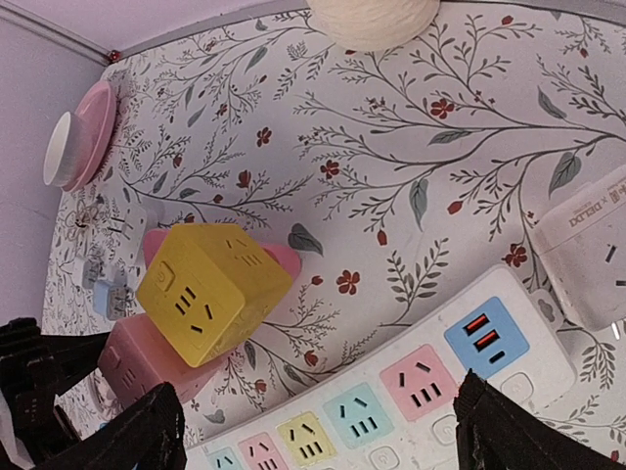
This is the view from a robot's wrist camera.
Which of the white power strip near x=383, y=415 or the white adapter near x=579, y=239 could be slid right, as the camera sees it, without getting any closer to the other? the white adapter
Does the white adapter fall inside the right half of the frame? yes
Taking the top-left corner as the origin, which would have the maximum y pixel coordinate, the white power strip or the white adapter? the white power strip
